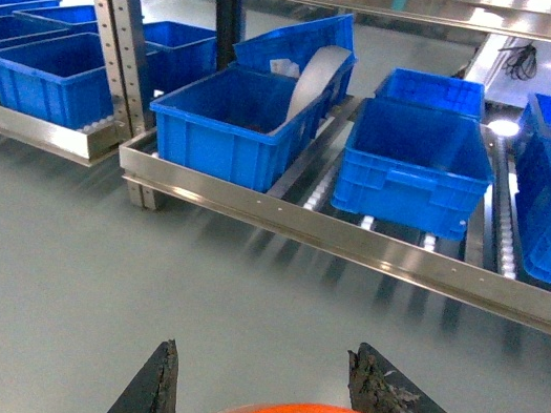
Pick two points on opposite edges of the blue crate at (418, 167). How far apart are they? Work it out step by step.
Physical span ≈ 31.0 cm
Edge pixels: (345, 147), (487, 186)
Apparent span = √((487 − 345)² + (186 − 147)²) = 147 px
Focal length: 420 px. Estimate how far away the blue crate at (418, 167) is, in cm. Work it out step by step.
Depth = focal length × physical span ÷ apparent span = 420 × 31.0 ÷ 147 = 88.6 cm
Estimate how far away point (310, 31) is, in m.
1.314
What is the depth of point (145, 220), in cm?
153.0
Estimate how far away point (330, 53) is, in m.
1.266
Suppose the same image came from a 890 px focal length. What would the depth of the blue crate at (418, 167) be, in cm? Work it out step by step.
Depth = focal length × physical span ÷ apparent span = 890 × 31.0 ÷ 147 = 187.7 cm
